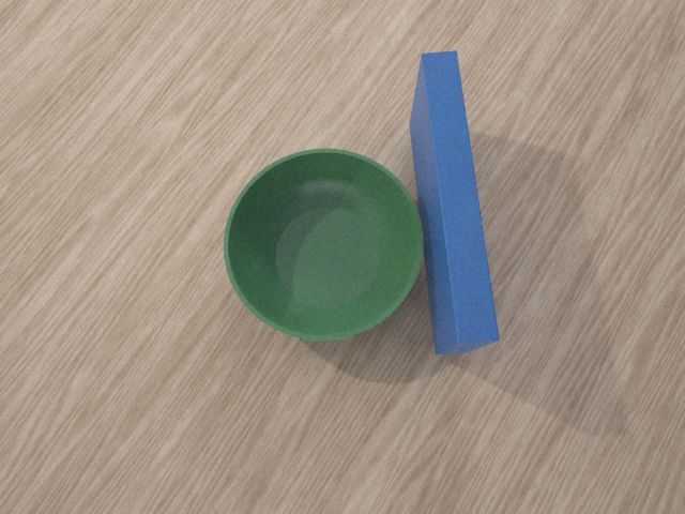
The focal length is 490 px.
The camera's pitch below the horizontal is 75°.
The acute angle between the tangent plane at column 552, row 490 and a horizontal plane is 0°.
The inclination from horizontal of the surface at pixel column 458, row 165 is 0°.
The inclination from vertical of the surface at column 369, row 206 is 48°.
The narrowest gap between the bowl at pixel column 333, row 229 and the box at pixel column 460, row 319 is 0.5 cm.
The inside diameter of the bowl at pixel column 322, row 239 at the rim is 11.1 cm.
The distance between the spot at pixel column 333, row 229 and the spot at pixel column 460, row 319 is 12.1 cm.
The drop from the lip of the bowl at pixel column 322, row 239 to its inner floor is 3.7 cm.
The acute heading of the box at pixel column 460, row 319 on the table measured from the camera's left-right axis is 86°.
